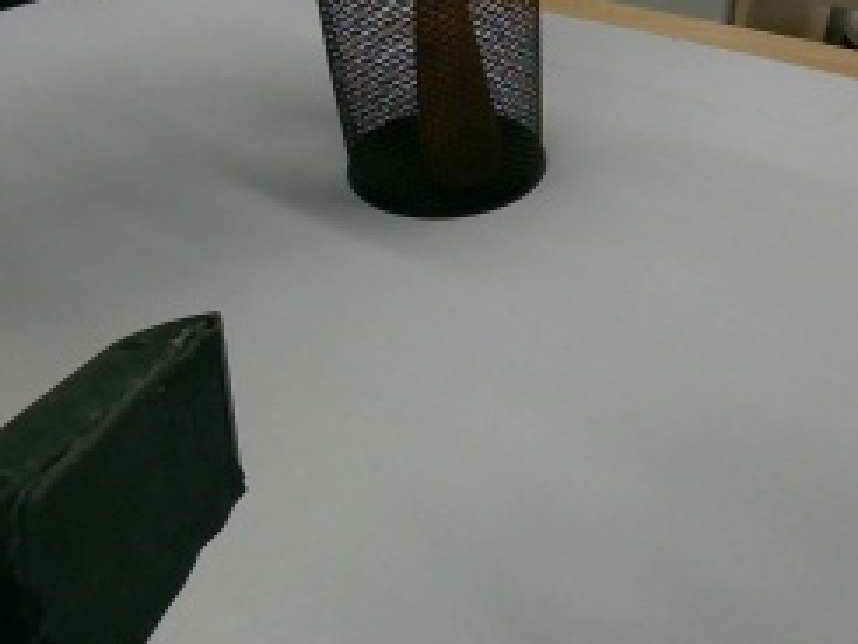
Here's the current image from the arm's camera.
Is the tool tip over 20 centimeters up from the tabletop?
no
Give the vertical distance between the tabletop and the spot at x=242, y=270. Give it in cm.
approximately 0 centimeters
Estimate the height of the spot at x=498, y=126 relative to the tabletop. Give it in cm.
approximately 3 centimeters
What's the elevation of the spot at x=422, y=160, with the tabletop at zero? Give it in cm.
approximately 2 centimeters
